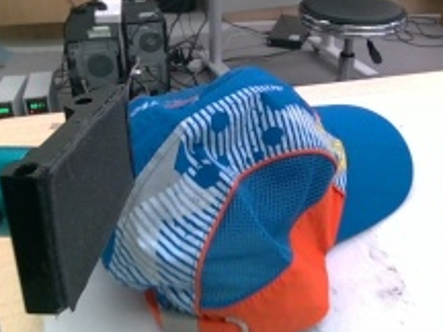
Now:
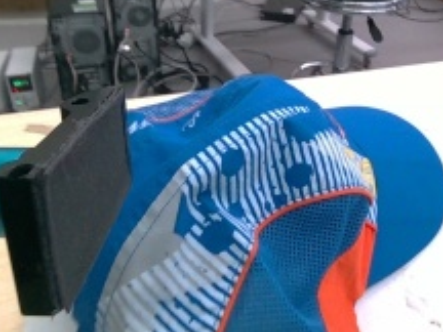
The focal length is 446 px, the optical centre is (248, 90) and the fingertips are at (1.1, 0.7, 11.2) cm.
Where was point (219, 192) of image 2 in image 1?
[209, 145]
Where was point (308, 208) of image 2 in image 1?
[280, 162]
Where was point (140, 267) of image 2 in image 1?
[149, 193]
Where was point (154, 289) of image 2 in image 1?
[159, 211]
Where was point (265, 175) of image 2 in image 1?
[246, 135]
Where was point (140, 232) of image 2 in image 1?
[149, 169]
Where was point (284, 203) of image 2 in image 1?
[261, 158]
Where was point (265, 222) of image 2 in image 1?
[246, 172]
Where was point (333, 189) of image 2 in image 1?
[300, 148]
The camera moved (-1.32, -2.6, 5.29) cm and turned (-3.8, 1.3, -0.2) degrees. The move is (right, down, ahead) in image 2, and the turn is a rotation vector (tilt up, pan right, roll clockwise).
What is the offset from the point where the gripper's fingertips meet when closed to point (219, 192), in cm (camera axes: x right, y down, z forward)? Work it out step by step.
Match in image 1: (209, 145)
Lens distortion: small
Without the rotation = (209, 145) rotated by (3.8, -1.3, 0.2) degrees = (199, 115)
Shift in y = 115 - 192 = -77 px
Pixels from centre = 115 - 90 = 25 px
Depth = (focal length * move down - pixels from centre * move ahead) / shift = (446 * (-2.6) - 25 * 5.29) / (-77) = (-1159.6 - 132.25) / (-77) = -1291.85 / (-77) = 16.8 cm
Right of the camera = (x - centre x) * depth / focal length = (219 - 248) * 16.8 / 446 = -1.1 cm
Down from the camera = (y - centre y) * depth / focal length = (192 - 90) * 16.8 / 446 = 3.8 cm
Offset = (right, down, depth) - fingertips = (-1.1, 3.8, 16.8) - (1.1, 0.7, 11.2) = (-2.2, 3.1, 5.6) cm
Between the fingers? no
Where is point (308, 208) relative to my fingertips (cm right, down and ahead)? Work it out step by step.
Match in image 1: (280, 162)
Lens distortion: small
Without the rotation = (280, 162) rotated by (3.8, -1.3, 0.2) degrees = (269, 132)
Shift in y = 132 - 208 = -76 px
Pixels from centre = 132 - 90 = 42 px
Depth = (focal length * move down - pixels from centre * move ahead) / shift = (446 * (-2.6) - 42 * 5.29) / (-76) = (-1159.6 - 222.18) / (-76) = -1381.78 / (-76) = 18.2 cm
Right of the camera = (x - centre x) * depth / focal length = (308 - 248) * 18.2 / 446 = 2.4 cm
Down from the camera = (y - centre y) * depth / focal length = (208 - 90) * 18.2 / 446 = 4.8 cm
Offset = (right, down, depth) - fingertips = (2.4, 4.8, 18.2) - (1.1, 0.7, 11.2) = (1.3, 4.1, 7.0) cm
Between the fingers? no
